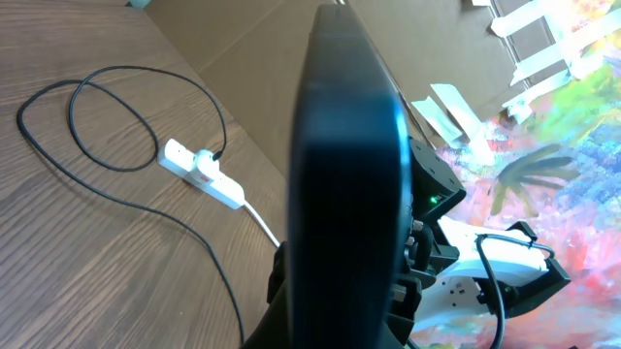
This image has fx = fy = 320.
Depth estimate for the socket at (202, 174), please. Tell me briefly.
About 60.3 centimetres.
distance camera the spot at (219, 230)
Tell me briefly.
Around 62.3 centimetres.
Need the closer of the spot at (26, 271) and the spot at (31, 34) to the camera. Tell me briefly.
Closer: the spot at (26, 271)
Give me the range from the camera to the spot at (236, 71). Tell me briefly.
The spot at (236, 71) sits about 90.1 centimetres away.
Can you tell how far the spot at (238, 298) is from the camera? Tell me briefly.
Depth: 56.6 centimetres.
